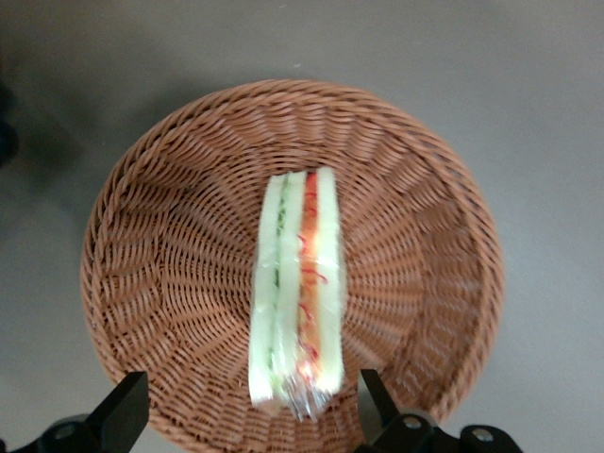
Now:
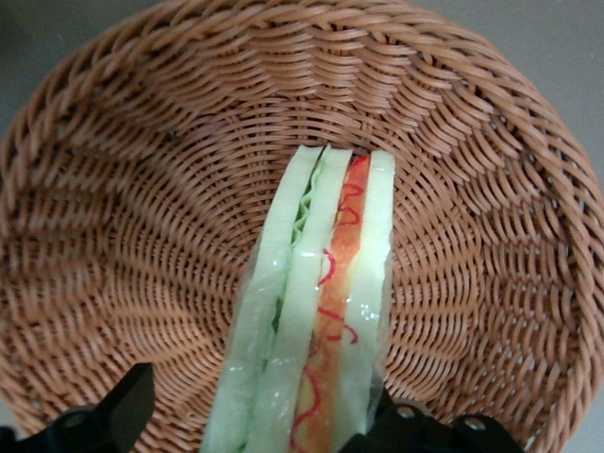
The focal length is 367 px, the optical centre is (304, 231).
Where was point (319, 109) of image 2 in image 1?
[280, 149]
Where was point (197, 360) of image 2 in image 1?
[237, 340]
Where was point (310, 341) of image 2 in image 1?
[300, 289]
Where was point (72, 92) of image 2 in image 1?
[127, 177]
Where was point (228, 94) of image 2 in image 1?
[219, 154]
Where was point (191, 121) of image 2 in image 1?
[198, 176]
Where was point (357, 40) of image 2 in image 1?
[287, 107]
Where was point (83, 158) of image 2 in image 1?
[136, 216]
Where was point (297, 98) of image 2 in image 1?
[264, 145]
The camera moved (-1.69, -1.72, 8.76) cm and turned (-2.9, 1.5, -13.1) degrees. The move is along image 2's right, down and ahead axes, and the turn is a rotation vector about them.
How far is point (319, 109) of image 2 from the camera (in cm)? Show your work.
Match in image 1: (280, 149)
Lens distortion: small
With the camera's turn undone = (280, 149) rotated by (2.9, -1.5, 13.1) degrees = (292, 125)
Disparity in x = 292 - 319 = -27 px
Pixels from centre = 292 - 304 = -12 px
Depth = (focal length × move right - pixels from centre × move ahead) / disparity = (367 × (-1.69) - (-12) × 8.76) / (-27) = (-620.23 - (-105.12)) / (-27) = -515.11 / (-27) = 19.1 cm
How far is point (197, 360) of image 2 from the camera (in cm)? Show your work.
Match in image 1: (237, 340)
Lens distortion: small
With the camera's turn undone = (237, 340) rotated by (2.9, -1.5, 13.1) degrees = (207, 302)
Disparity in y = 302 - 360 = -58 px
Pixels from centre = 302 - 231 = 71 px
Depth = (focal length × move down - pixels from centre × move ahead) / disparity = (367 × (-1.72) - 71 × 8.76) / (-58) = (-631.24 - 621.96) / (-58) = -1253.2 / (-58) = 21.6 cm
